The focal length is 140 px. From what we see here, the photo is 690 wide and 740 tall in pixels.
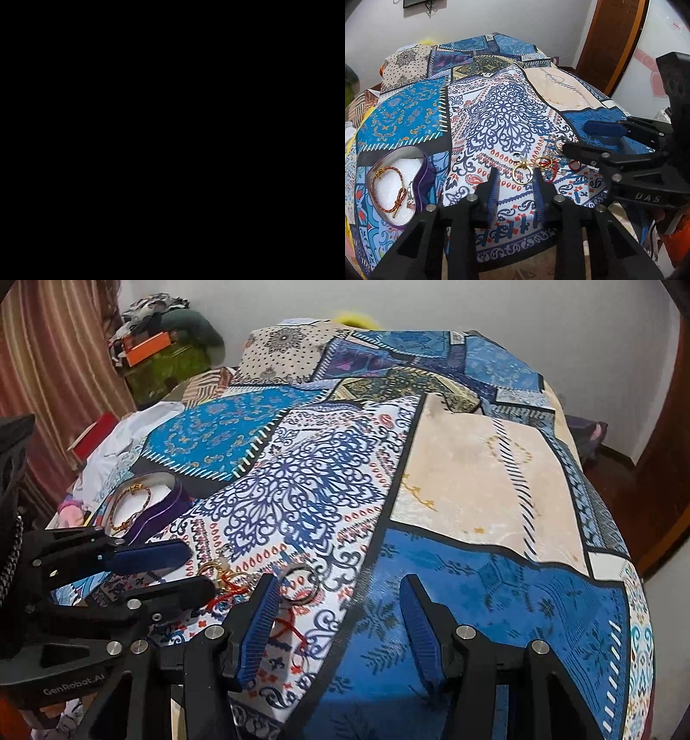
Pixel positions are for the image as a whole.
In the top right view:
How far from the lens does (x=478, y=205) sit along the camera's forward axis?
74mm

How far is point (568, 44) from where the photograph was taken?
158.9 centimetres

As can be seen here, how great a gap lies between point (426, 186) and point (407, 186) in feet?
0.076

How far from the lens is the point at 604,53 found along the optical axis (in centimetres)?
129.9

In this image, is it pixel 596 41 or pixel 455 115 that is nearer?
pixel 455 115

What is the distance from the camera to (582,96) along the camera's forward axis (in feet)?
0.841

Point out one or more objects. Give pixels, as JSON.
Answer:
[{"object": "gold ring", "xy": [522, 175]}]

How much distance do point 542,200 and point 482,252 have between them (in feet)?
0.192

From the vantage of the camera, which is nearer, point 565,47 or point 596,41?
point 596,41

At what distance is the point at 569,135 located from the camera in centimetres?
16.5

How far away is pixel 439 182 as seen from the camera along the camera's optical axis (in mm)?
142

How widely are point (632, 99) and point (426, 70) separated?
4.470 feet

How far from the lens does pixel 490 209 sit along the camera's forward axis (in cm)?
7.5

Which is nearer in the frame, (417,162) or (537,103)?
(417,162)

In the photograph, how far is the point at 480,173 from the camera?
0.399 feet

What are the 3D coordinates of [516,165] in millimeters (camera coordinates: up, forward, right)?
(-25, 132, -1)

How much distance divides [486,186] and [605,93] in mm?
1352

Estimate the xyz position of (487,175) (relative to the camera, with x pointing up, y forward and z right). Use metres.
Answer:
(-0.033, 0.123, -0.027)
